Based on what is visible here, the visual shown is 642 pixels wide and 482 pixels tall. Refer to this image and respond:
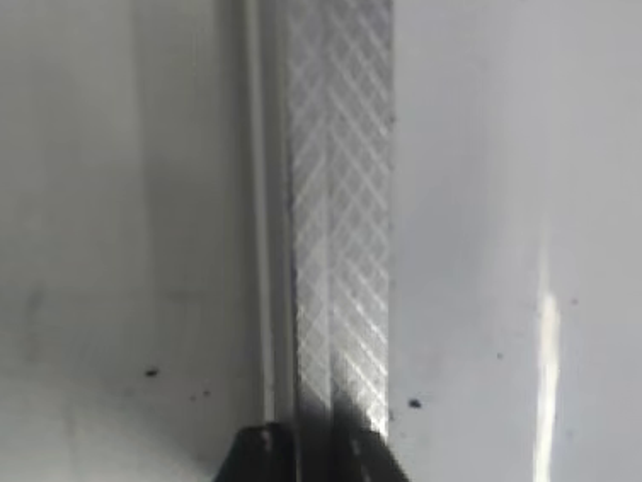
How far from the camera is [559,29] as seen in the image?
0.360ft

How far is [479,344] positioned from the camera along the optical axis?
0.119 metres

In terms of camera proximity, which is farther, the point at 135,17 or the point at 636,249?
the point at 636,249

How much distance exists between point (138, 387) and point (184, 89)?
3.8 cm

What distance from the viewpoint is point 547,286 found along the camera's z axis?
0.393ft

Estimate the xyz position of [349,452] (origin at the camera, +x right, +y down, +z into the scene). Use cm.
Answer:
(0.4, 2.7, 10.6)

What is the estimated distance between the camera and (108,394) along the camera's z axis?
10.5 centimetres

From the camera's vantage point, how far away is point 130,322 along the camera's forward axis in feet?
0.338

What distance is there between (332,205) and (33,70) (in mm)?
37

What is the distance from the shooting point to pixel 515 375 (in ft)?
0.401

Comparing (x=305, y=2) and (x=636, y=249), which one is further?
(x=636, y=249)

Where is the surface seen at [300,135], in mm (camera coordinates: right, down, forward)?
(-2, -12, 97)

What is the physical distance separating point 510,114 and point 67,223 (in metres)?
0.057

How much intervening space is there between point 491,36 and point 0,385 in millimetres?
74

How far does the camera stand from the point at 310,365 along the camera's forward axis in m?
0.105

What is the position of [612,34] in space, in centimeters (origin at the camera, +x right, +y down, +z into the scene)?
(3.8, -2.7, 11.2)

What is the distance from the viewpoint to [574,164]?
115 mm

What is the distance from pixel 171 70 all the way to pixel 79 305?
0.099 ft

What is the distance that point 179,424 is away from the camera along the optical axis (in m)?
0.110

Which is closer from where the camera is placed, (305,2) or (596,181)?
(305,2)
